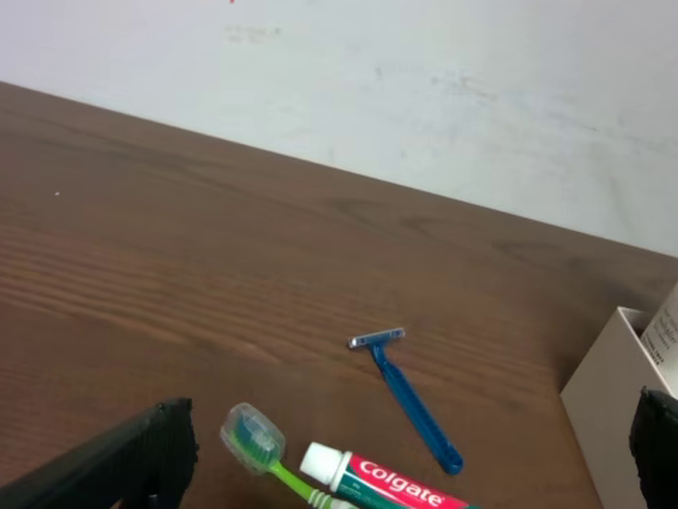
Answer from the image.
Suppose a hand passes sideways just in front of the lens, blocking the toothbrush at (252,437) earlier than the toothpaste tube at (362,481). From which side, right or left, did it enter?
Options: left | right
left
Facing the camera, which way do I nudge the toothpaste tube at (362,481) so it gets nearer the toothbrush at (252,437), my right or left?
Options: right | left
right
